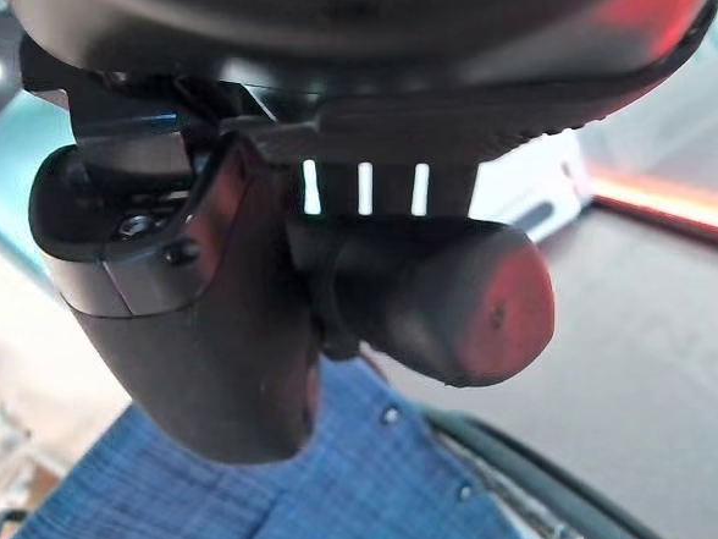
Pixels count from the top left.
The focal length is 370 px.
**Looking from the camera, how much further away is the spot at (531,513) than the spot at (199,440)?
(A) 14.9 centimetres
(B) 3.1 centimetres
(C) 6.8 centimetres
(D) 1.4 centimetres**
(A)

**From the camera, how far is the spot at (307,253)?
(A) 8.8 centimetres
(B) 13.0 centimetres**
(A)

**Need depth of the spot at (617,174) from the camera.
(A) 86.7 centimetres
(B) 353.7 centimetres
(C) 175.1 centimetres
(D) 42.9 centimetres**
(A)

